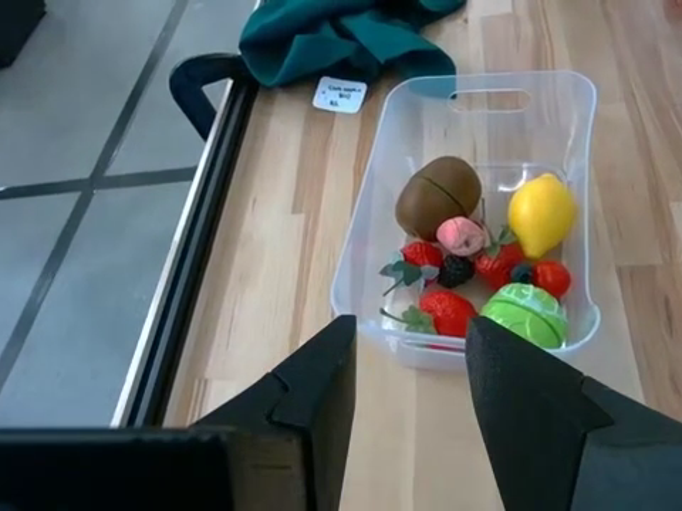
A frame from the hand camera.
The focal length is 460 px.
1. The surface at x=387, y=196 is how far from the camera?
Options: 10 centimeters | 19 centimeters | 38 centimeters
38 centimeters
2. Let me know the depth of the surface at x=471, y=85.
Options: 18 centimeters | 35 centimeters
35 centimeters
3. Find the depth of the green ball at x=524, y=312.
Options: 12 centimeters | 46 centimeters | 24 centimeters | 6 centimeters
24 centimeters
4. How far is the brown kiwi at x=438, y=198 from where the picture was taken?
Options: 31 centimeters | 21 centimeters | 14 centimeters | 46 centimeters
31 centimeters
